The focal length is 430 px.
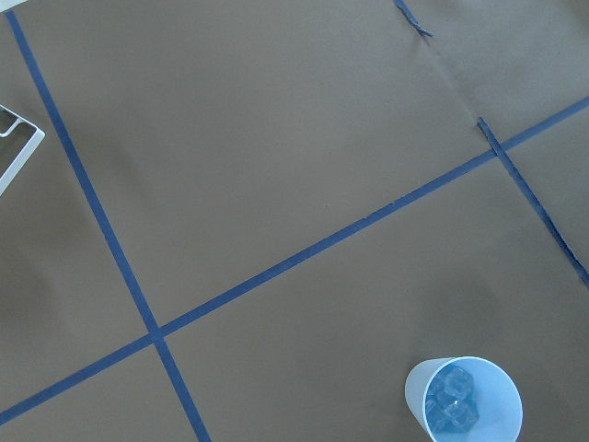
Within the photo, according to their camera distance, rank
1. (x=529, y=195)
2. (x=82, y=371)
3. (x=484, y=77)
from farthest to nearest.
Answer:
(x=484, y=77)
(x=529, y=195)
(x=82, y=371)

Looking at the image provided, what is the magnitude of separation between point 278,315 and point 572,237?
0.314 m

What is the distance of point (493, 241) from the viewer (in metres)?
0.437

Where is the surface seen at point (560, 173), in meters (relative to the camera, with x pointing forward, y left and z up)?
(0.457, -0.284, 0.053)

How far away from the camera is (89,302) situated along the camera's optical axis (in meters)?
0.407

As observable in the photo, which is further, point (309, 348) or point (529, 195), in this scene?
point (529, 195)

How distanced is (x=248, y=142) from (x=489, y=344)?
12.33 inches

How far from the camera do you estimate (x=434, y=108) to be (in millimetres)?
468

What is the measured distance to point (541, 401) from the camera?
40.4 centimetres

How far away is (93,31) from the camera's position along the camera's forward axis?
0.471 meters

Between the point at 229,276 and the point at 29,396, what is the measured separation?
0.208 meters

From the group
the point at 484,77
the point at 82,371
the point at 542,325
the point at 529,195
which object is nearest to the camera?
the point at 82,371

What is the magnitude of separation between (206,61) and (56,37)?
167mm

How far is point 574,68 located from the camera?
1.599ft

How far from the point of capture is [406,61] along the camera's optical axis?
0.480 m

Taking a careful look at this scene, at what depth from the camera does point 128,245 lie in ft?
1.380

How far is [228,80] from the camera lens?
1.526ft

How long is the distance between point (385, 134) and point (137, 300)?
30.3 cm

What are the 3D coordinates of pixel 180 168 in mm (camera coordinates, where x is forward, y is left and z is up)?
(440, 117, 57)

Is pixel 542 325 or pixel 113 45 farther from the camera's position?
pixel 113 45

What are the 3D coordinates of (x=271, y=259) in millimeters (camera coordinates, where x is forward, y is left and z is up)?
(424, 23, -35)

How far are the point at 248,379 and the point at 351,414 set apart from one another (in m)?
0.100

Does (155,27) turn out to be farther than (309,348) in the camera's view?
Yes
